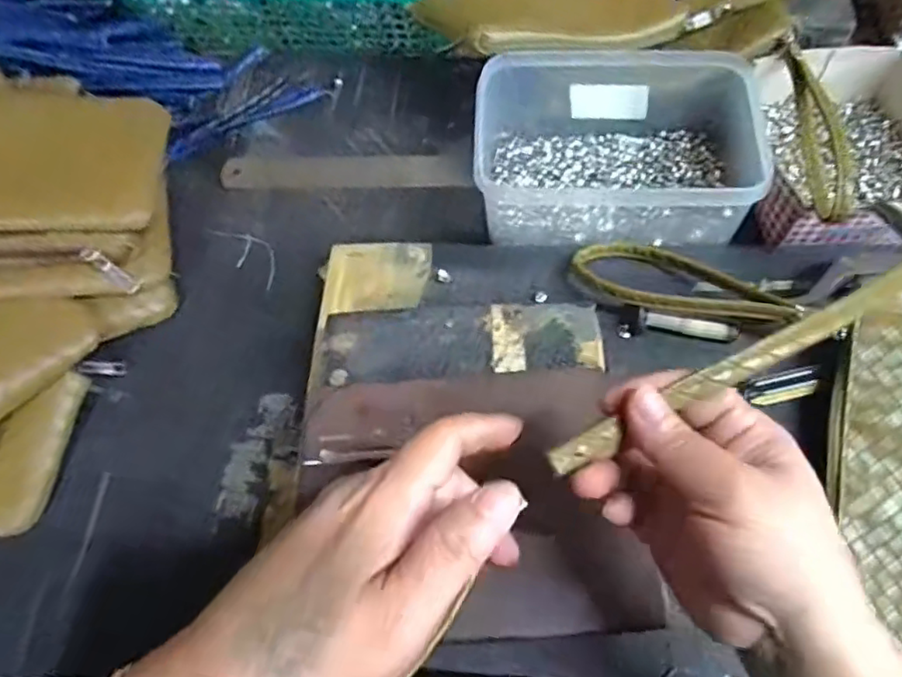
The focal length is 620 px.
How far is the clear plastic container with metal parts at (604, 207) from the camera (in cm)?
45.0
